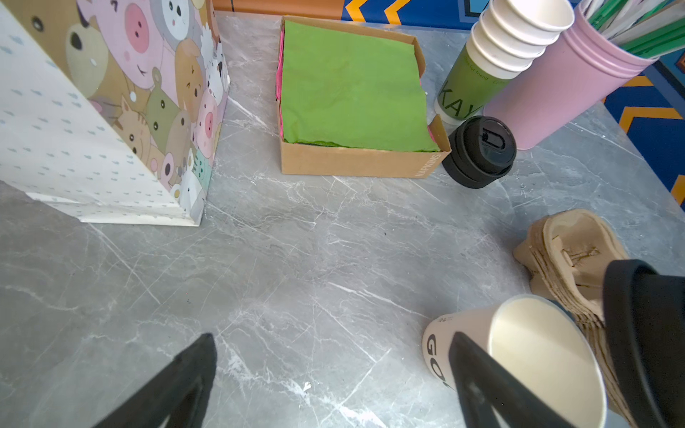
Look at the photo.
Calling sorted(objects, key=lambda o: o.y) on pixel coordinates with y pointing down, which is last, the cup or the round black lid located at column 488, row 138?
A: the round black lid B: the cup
B: the cup
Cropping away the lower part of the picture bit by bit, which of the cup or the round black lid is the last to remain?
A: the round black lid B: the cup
A: the round black lid
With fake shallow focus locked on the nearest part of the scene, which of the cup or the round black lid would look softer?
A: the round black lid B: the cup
A: the round black lid
